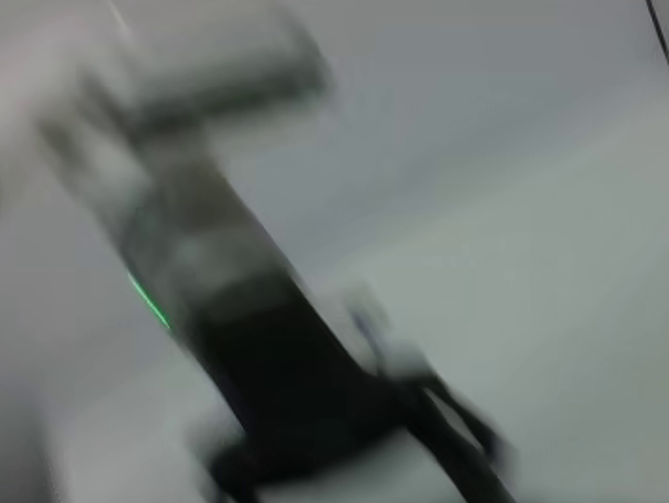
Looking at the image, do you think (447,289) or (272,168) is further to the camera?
(272,168)

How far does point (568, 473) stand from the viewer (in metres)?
0.54

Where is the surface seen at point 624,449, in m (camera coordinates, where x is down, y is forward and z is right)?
(0.095, 0.537, 0.139)

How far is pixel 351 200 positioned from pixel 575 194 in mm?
236

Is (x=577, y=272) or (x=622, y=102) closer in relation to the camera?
(x=577, y=272)

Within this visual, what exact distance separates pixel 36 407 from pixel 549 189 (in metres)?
0.41

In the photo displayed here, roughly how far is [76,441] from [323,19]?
1.242ft

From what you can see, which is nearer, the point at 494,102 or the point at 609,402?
the point at 609,402

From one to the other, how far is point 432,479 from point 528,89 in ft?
1.65

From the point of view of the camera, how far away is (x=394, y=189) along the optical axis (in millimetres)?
962

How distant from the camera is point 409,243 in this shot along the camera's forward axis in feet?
2.80

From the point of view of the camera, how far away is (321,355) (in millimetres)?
411

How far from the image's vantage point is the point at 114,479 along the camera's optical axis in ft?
2.40

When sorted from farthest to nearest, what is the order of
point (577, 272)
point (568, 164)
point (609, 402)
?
1. point (568, 164)
2. point (577, 272)
3. point (609, 402)

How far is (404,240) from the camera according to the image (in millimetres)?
864

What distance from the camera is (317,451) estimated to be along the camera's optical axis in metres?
0.41

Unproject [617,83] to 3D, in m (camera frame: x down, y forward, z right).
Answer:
(-0.143, 0.958, 0.239)

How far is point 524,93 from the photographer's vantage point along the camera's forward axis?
0.99 meters

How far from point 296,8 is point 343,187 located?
15.4 cm

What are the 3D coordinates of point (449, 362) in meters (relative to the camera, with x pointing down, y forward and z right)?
(0.067, 0.681, 0.069)

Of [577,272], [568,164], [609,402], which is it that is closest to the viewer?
[609,402]

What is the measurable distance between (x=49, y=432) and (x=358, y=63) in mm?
377

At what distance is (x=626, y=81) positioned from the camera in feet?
3.12
